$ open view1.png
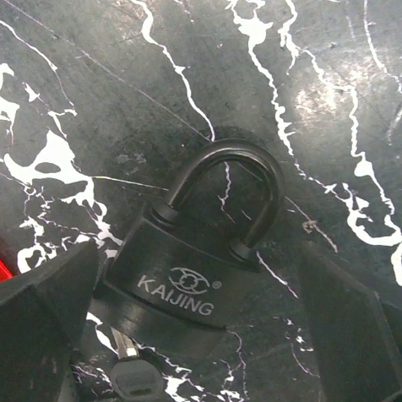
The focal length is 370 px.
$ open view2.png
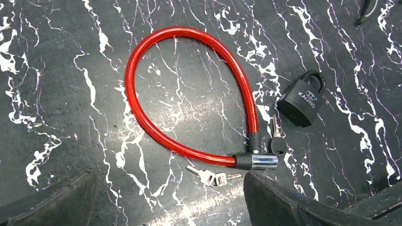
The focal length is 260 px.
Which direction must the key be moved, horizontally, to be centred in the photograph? Left.
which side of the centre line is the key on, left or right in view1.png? Left.
